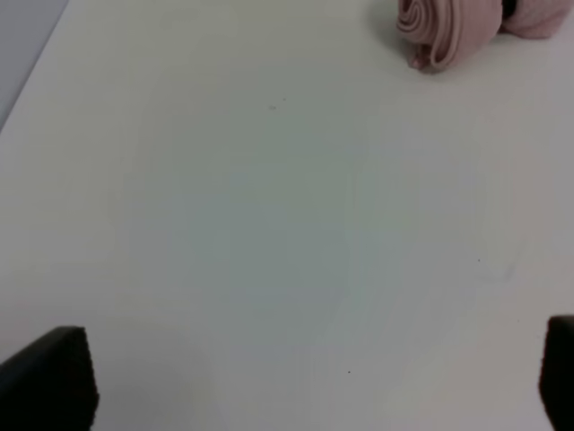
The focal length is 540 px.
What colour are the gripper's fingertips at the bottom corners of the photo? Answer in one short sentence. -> The gripper's fingertips are black.
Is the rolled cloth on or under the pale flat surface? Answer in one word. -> On
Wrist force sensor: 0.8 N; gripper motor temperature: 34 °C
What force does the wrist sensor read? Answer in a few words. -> 0.8 N
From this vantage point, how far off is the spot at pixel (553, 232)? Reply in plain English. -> 40.9 centimetres or so.
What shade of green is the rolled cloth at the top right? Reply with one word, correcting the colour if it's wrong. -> Pink
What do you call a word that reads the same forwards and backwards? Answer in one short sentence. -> It is called a palindrome.
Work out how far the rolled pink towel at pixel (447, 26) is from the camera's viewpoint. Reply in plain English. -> It's 43.6 centimetres away.
